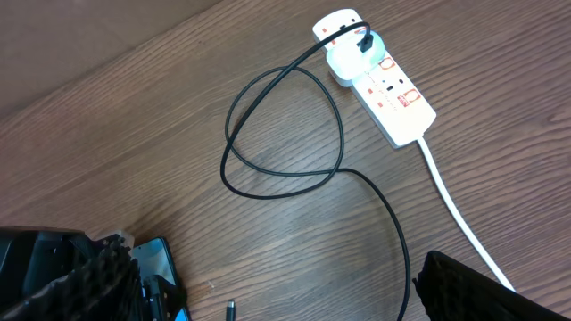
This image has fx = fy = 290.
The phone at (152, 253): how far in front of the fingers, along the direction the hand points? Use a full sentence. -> The remaining forward travel before the fingers are even with the phone at (152, 253) is 24.0 centimeters.
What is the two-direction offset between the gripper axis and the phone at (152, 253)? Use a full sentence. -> To center the phone at (152, 253) on the tool axis, the gripper moves 18.5 centimeters to the left and 21.8 centimeters down.
